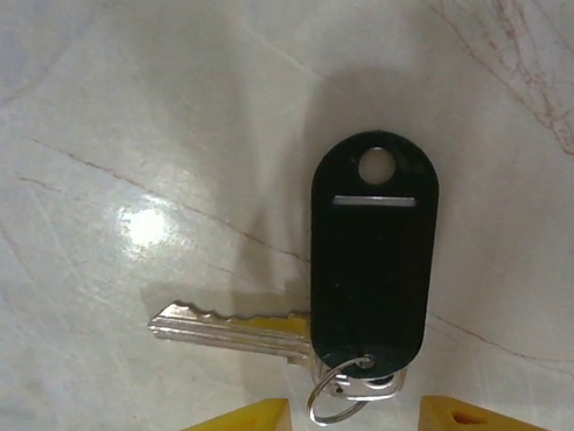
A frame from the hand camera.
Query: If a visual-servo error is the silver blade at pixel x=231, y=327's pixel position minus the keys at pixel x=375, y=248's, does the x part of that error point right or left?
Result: left
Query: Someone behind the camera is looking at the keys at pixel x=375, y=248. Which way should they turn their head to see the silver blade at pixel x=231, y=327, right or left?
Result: left
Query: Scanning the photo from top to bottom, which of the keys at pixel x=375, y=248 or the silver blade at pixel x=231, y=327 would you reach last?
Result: the silver blade
